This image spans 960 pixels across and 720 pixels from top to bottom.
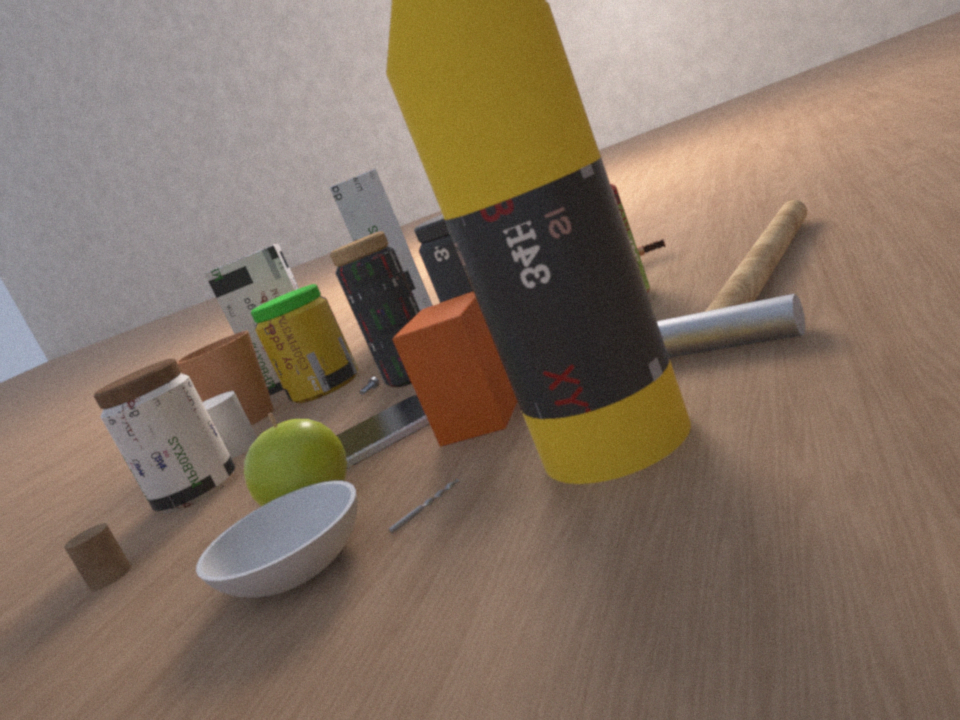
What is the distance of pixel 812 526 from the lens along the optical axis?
0.291 metres

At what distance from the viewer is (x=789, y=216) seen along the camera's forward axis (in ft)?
2.248

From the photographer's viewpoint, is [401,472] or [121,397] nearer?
[401,472]

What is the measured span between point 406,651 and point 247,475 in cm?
21.8

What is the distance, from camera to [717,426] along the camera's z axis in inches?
15.75

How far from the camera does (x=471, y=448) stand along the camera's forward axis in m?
0.509

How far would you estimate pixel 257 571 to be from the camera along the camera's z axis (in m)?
0.381

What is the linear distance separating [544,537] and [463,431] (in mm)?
174

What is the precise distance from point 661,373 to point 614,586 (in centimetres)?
12.8

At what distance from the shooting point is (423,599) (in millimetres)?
350

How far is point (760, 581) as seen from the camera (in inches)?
10.73

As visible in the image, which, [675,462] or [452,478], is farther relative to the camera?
[452,478]

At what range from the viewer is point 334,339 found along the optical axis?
0.833 metres

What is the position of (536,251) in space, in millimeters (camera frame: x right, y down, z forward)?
(27, -52, 357)

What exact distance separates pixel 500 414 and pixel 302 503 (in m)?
0.145

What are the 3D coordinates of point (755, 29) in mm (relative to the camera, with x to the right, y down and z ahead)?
(1133, -1360, 3046)

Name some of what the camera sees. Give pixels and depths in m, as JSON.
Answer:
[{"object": "cylinder", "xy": [98, 557], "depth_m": 0.526}]

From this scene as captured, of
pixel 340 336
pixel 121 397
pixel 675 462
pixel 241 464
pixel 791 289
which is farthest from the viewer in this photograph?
pixel 340 336
